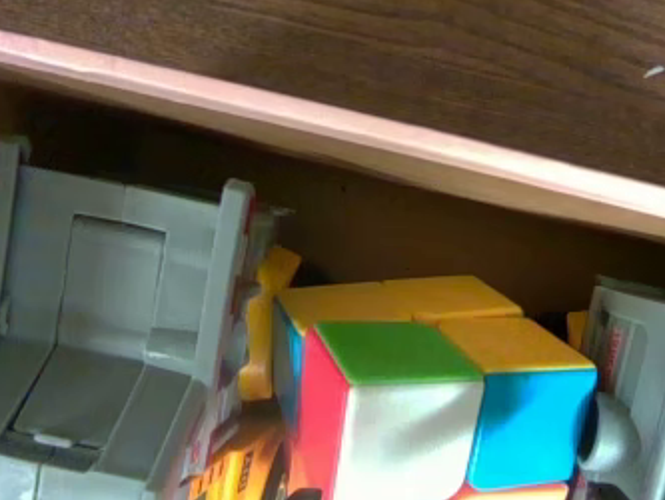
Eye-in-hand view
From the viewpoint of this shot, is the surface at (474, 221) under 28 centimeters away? Yes.
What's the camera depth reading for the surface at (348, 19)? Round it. 19 centimeters.
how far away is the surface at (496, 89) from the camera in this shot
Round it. 18 centimeters.
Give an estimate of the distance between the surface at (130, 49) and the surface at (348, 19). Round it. 6 centimeters.
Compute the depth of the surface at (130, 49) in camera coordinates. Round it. 20 centimeters.
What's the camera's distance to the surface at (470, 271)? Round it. 18 centimeters.
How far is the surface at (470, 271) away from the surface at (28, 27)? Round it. 14 centimeters.
